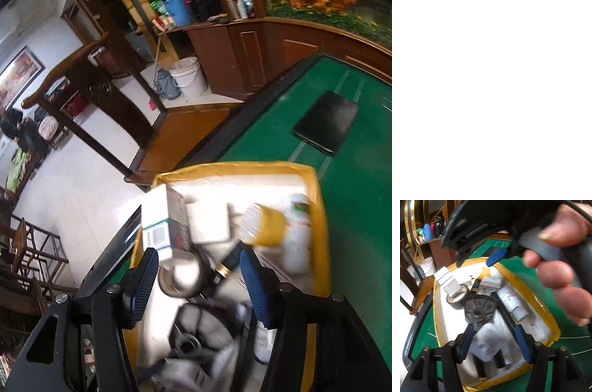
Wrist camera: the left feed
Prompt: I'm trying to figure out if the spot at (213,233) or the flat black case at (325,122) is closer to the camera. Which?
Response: the spot at (213,233)

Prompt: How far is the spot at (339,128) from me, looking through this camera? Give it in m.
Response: approximately 0.205 meters

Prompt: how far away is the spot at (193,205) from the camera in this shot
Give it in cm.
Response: approximately 20.6 centimeters

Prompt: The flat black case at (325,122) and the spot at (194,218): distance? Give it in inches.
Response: approximately 9.7 inches

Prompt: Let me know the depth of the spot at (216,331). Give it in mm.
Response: approximately 131 millimeters

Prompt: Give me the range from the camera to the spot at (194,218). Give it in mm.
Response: approximately 198 millimeters

